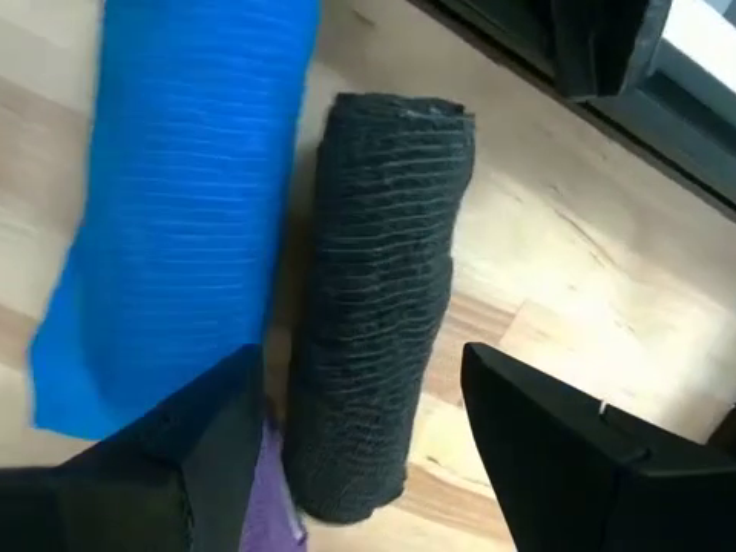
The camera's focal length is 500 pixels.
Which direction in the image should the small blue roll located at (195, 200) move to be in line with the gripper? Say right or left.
right
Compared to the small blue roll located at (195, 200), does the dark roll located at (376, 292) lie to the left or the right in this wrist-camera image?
right
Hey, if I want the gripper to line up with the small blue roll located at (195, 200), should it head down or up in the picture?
up
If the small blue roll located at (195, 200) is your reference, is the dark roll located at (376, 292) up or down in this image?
down
